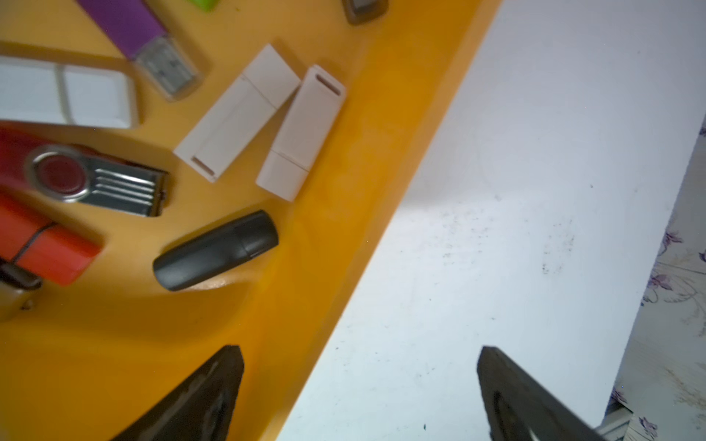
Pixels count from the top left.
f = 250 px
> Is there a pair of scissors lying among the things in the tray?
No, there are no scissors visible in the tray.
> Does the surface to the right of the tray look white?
Yes, it's white.
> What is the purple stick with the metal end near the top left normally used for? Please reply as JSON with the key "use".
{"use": "storing and transferring computer files"}
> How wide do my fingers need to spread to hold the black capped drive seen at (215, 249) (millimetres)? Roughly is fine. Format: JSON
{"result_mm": 19}
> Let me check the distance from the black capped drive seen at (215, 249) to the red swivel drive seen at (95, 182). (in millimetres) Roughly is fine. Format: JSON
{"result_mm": 47}
